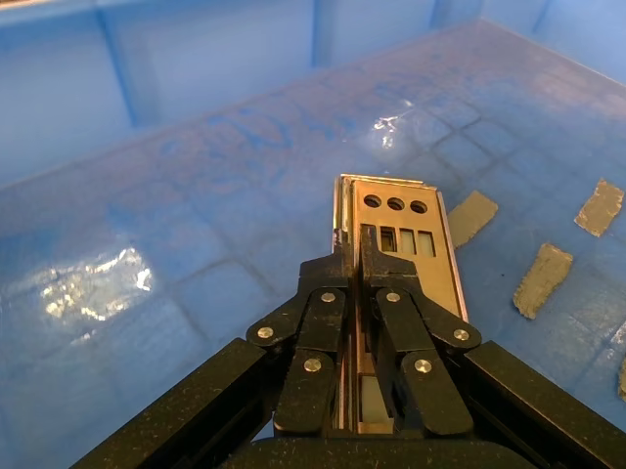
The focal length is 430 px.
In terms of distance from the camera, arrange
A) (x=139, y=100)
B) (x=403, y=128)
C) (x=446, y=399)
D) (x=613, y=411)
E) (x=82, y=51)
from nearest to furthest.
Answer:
(x=446, y=399), (x=613, y=411), (x=82, y=51), (x=139, y=100), (x=403, y=128)

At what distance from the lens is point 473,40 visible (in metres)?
0.345

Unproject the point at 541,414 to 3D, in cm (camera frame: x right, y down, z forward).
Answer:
(4.4, 3.4, 7.8)

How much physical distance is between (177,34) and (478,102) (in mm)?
192

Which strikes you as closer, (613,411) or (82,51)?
(613,411)

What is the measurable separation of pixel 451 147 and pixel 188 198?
152mm

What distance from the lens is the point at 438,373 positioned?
0.291 ft

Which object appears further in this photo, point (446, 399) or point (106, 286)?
point (106, 286)

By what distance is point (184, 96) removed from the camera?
0.241 meters

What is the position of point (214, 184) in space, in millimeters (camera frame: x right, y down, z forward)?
(-49, -25, 218)

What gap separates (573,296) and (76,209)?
0.229 metres

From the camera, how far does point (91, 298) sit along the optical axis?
17.1cm

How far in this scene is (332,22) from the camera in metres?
0.277

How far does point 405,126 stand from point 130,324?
18.7 centimetres

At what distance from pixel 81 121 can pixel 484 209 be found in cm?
20.7

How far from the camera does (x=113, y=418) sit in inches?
5.59

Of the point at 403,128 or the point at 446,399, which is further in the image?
the point at 403,128

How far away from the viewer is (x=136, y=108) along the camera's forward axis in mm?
228

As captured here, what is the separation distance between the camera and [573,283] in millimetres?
187

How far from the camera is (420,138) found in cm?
25.2

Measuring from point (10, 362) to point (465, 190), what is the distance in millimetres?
213

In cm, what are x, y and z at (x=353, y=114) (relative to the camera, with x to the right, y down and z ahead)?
(2.6, -7.4, 26.4)

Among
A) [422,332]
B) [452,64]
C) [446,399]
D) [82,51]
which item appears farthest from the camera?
[452,64]
